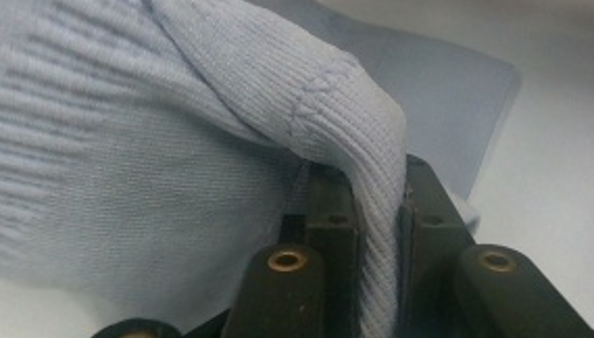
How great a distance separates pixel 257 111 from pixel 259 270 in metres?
0.04

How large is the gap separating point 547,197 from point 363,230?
0.12 meters

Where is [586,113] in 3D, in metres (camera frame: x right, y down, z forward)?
(0.124, -0.024, 0.186)

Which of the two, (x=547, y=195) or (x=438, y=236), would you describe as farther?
(x=547, y=195)

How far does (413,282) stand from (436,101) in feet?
0.42

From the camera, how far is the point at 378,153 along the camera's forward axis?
90mm

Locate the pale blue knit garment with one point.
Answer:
(140,134)

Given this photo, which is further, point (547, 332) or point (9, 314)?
point (9, 314)

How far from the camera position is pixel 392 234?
87 mm

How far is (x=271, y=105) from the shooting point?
0.09 meters

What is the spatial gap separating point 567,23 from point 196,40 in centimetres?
18.9

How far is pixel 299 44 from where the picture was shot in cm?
9.6

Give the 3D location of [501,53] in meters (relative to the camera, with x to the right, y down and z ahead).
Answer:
(0.094, -0.053, 0.203)

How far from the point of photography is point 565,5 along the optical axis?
0.21m

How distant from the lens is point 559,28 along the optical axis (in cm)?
20.4

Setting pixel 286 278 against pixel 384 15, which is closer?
pixel 286 278

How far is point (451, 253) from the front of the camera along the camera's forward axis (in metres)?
0.08

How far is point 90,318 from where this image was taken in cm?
18.2
